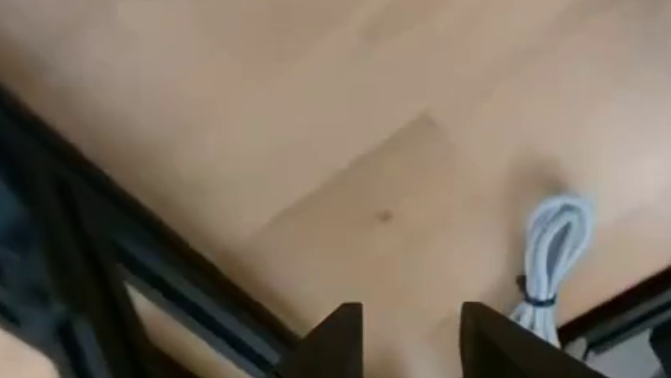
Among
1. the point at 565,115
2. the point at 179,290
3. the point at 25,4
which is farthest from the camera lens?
the point at 179,290

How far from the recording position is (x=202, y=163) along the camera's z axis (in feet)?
0.72

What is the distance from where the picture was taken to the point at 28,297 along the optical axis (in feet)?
0.59

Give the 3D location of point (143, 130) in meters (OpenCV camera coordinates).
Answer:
(-0.073, -0.022, 0.209)

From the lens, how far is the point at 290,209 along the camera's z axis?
23.3cm

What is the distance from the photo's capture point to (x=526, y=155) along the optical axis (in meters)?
0.22

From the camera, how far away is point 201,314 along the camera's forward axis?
24.3 centimetres

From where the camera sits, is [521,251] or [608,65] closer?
[608,65]

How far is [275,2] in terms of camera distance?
0.18 m

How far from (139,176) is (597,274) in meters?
0.22

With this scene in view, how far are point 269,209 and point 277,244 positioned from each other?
2.0 centimetres

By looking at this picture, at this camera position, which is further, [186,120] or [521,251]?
[521,251]

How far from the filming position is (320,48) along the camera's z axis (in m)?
0.19

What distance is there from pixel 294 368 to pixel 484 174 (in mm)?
171

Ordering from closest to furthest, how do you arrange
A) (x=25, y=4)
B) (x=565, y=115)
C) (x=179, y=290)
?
(x=25, y=4)
(x=565, y=115)
(x=179, y=290)

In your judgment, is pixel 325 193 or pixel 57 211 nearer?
pixel 57 211

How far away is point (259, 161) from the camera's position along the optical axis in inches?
8.61

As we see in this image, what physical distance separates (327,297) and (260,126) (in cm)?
9.7

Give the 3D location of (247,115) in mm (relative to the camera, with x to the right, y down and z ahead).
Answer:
(-33, -28, 207)

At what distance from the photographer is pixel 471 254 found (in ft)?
0.82

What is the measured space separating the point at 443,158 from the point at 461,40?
1.90 inches

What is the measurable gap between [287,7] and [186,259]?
117mm

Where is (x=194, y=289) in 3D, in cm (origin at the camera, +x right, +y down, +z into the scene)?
(-6.2, 4.5, 23.7)
